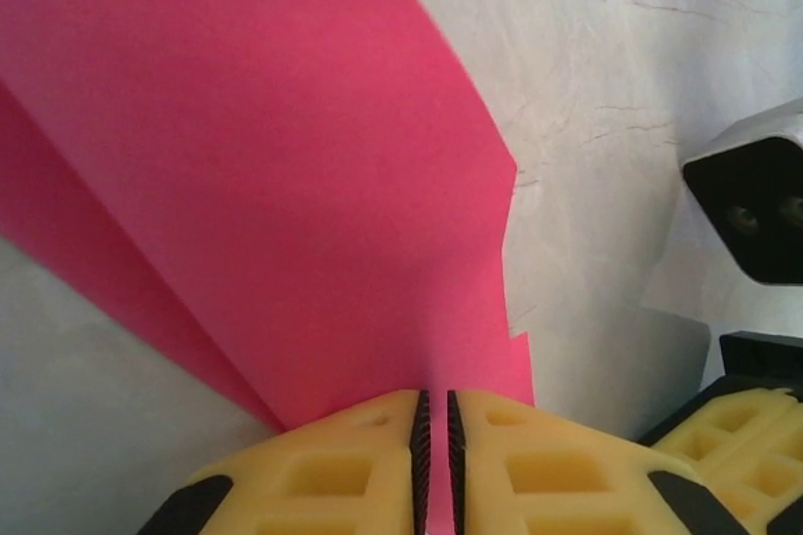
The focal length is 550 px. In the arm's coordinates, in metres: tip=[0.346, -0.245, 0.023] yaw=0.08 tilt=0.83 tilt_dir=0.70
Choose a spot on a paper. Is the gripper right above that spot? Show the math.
Paper: at (246, 153)
Where the gripper would land: (428, 412)
Gap right in the image: about -0.032 m
Gap up in the image: about 0.044 m
Image right, in the arm's axes = (cos(yaw), sin(yaw)) = (cos(0.08), sin(0.08)) = (0.997, 0.080)
Image up, in the arm's axes = (-sin(yaw), cos(yaw)) = (-0.080, 0.997)
Move = gap right * image right + gap up * image up = -0.032 * (0.997, 0.080) + 0.044 * (-0.080, 0.997) = (-0.035, 0.041) m
New position = tip + move = (0.346, -0.245) + (-0.035, 0.041) = (0.311, -0.204) m
Distance to move = sqrt((-0.035)^2 + 0.041^2) = 0.054 m
Lined up (within 0.02 m)? 0.054 >= 0.02, so no
